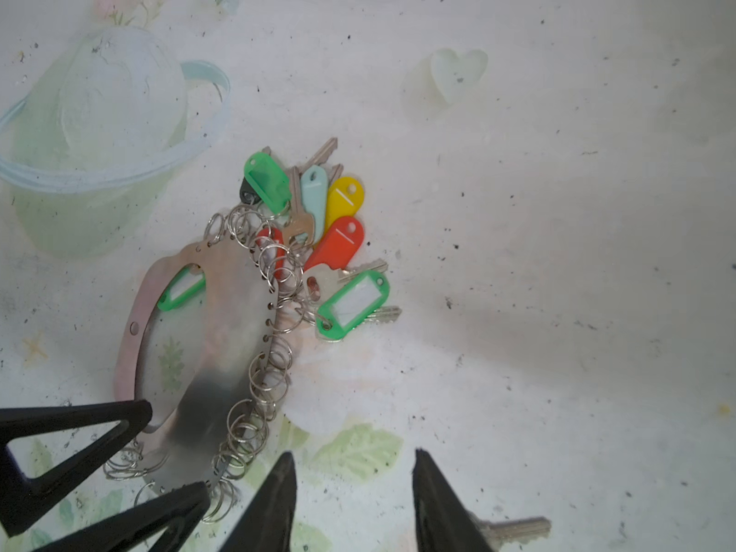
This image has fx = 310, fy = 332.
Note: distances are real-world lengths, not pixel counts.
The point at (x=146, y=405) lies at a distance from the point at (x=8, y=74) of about 35 centimeters.
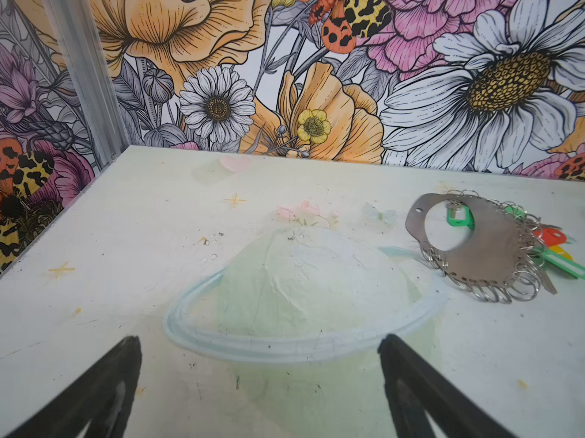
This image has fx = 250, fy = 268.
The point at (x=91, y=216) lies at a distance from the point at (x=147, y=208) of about 6 centimeters.
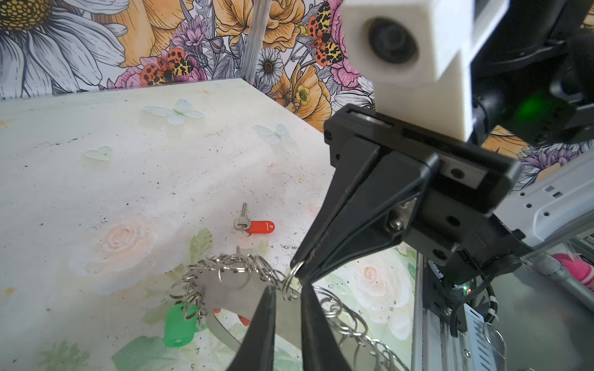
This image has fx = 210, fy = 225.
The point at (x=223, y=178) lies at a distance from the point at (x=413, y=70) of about 36 centimeters.
